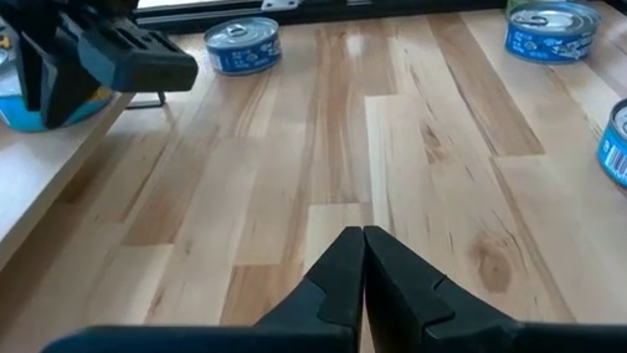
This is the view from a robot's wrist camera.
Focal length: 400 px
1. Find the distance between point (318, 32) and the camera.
About 51.7 centimetres from the camera.
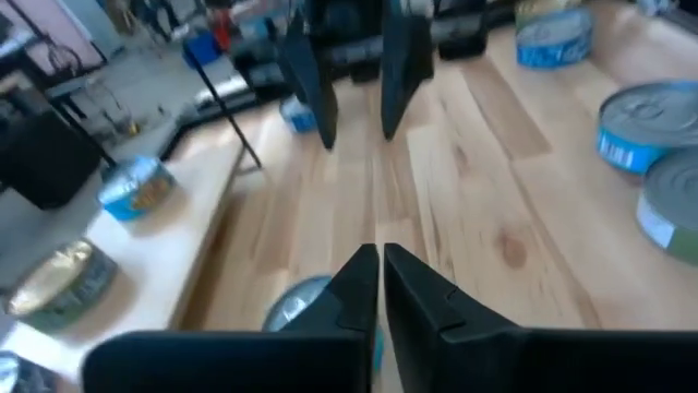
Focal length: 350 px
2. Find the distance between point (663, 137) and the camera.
About 25.7 centimetres from the camera.
